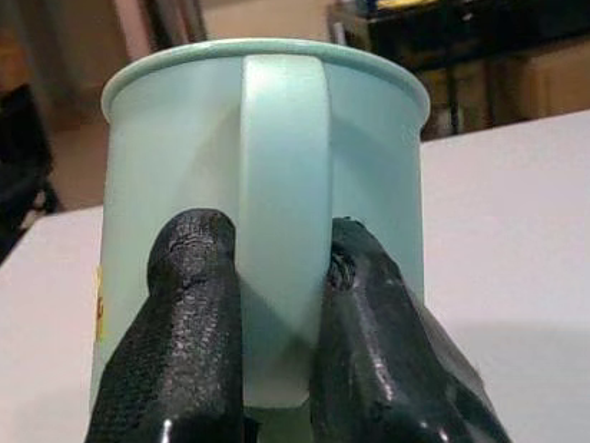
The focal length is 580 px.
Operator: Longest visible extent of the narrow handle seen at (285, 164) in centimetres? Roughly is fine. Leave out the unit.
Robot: 5
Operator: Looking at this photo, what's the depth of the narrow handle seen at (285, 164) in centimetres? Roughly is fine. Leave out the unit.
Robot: 8
